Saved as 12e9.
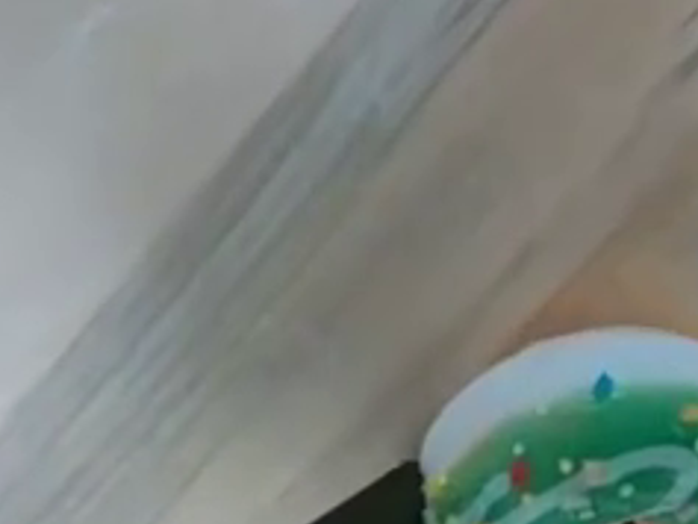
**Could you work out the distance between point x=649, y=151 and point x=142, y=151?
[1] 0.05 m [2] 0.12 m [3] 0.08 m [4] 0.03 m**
[1]

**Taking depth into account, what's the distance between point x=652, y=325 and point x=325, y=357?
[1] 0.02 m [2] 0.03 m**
[2]

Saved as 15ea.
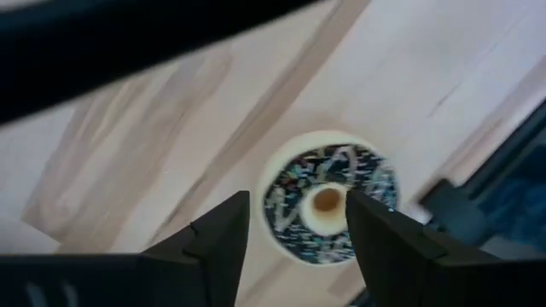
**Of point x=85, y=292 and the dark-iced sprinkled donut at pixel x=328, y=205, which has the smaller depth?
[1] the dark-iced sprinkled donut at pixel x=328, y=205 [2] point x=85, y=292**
[2]

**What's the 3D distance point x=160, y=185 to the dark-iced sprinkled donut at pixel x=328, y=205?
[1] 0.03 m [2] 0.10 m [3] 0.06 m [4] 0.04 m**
[2]

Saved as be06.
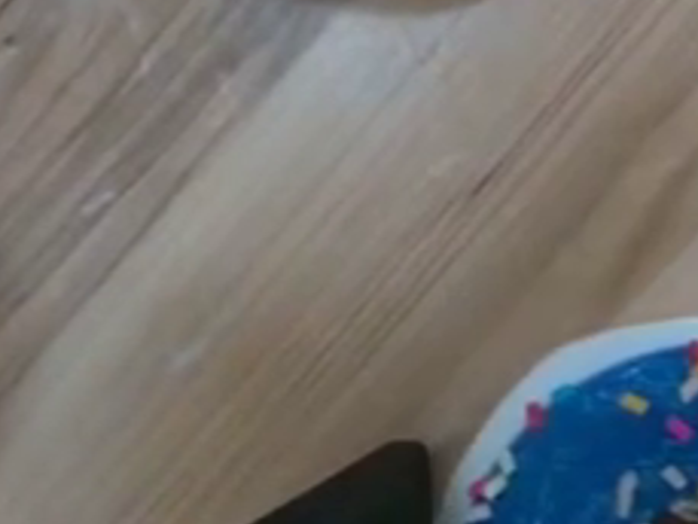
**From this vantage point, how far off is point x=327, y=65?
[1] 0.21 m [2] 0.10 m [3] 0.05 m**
[2]

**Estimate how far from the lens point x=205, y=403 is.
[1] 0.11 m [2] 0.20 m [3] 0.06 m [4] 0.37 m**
[1]

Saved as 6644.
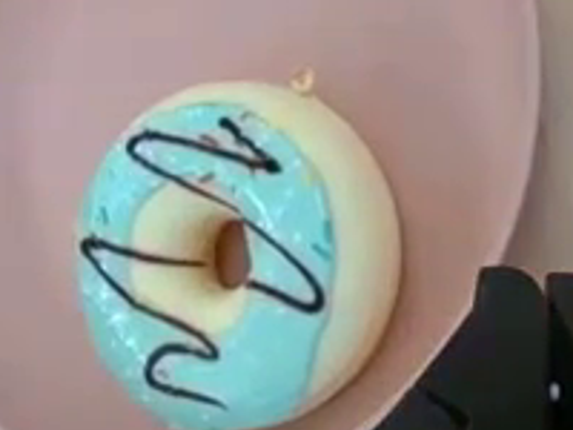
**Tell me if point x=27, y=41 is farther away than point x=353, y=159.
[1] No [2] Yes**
[2]

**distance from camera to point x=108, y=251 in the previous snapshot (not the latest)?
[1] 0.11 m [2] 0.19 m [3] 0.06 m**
[1]

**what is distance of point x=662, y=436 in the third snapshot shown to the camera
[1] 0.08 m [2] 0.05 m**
[1]

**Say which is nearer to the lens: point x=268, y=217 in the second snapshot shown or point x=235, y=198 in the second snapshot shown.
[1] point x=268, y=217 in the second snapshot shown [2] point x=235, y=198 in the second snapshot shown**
[2]

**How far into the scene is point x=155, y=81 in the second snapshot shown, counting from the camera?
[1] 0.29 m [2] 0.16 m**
[2]

